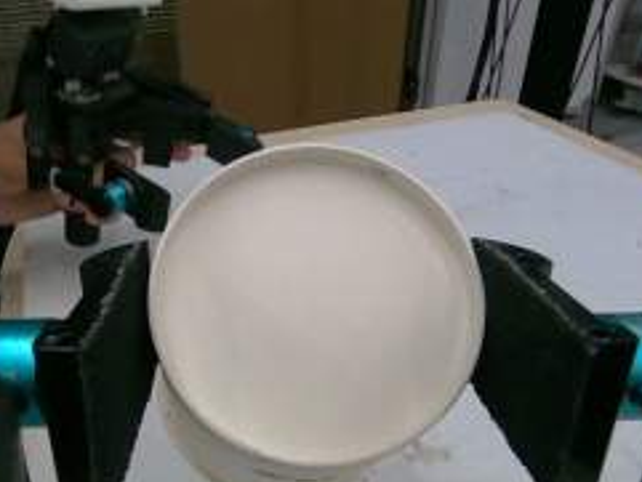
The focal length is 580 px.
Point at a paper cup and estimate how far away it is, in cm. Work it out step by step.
Location: (315, 286)
Edges: (212, 180), (395, 448)
Span in pixels = √((395 - 212)² + (448 - 180)²) = 325 px
Physical span ≈ 5.6 cm
Depth = focal length · physical span / span in pixels = 580 · 5.6 / 325 = 10.0 cm
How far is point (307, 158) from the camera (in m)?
0.10
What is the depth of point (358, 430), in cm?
9.5
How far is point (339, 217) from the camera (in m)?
0.10
